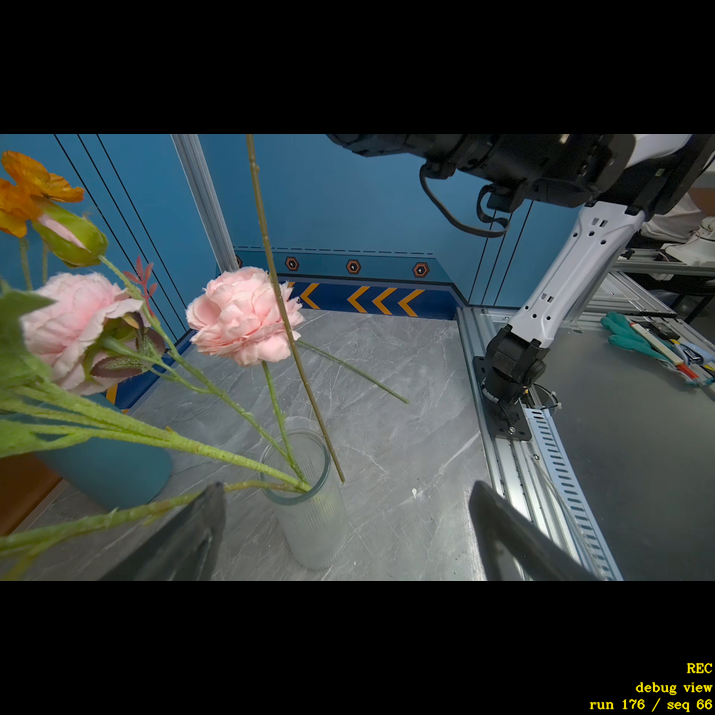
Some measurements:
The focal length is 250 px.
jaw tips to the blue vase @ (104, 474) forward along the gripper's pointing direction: 0.175 meters
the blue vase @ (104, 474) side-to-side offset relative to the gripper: Left by 0.325 meters
